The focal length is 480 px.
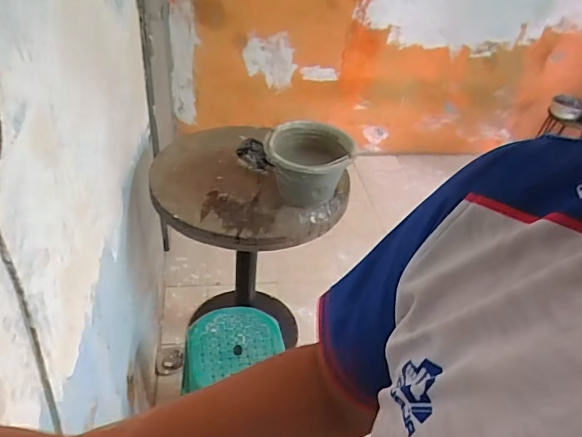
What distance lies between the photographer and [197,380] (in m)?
1.207

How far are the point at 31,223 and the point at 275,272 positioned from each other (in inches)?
63.05

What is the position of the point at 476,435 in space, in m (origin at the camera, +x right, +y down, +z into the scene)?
(0.084, 0.099, 0.218)

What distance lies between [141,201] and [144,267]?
1.203 ft

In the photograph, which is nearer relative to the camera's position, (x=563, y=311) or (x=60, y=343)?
(x=563, y=311)

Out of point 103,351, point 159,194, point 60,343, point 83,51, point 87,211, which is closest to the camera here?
point 60,343

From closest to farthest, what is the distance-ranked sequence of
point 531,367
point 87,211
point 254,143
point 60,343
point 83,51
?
point 531,367
point 60,343
point 87,211
point 83,51
point 254,143

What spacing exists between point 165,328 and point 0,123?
58.82 inches

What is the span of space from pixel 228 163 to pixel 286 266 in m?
0.807

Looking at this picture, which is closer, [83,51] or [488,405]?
[488,405]

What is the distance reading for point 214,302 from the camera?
6.948 feet

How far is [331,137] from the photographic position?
1.451 m

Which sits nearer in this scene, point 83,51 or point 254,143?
point 83,51

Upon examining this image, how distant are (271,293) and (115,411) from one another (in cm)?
107.7

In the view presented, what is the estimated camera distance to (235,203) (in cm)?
134.9

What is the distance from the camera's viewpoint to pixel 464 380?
0.757 feet

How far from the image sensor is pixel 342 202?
1.407 metres

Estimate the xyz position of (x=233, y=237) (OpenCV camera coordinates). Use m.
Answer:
(-0.148, 0.050, 1.239)

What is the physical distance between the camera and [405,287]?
281mm

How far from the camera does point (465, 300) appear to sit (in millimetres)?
252

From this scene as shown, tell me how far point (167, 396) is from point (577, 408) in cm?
167.7

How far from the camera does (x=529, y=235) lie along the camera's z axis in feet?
0.787

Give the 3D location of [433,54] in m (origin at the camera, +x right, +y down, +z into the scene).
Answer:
(0.813, -0.931, 2.724)
